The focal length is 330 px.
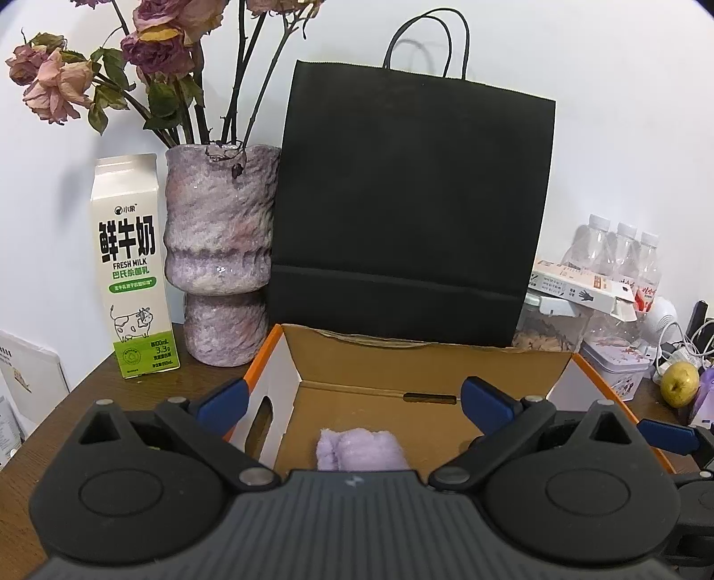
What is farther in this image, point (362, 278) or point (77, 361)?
point (77, 361)

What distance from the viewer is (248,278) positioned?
316 millimetres

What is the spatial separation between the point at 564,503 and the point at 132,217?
347 mm

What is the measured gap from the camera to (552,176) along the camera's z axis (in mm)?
370

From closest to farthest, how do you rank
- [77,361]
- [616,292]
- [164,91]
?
1. [164,91]
2. [616,292]
3. [77,361]

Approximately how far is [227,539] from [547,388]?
0.390 metres

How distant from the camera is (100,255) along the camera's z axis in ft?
0.813

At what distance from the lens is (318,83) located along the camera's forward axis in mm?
256

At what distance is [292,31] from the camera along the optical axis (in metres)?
0.196

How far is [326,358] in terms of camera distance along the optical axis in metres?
0.329

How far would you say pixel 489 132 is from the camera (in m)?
0.257

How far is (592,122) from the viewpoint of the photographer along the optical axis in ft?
1.093

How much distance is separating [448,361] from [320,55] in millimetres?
388

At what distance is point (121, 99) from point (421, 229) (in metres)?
0.322

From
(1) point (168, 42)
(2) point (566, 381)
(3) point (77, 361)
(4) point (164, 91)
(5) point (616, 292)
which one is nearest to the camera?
(1) point (168, 42)

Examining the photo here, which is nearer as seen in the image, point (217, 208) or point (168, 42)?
point (168, 42)

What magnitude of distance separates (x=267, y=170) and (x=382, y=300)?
0.166 metres

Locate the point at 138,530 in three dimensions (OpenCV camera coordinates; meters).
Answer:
(-0.036, 0.039, 0.036)

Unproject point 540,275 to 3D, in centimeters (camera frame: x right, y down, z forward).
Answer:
(20.4, -2.4, 32.4)

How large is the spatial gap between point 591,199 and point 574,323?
19.8 centimetres

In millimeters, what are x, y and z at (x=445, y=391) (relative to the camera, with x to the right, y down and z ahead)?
(97, 101, 339)

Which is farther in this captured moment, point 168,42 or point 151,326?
point 151,326

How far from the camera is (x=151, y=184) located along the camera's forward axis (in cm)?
26.4
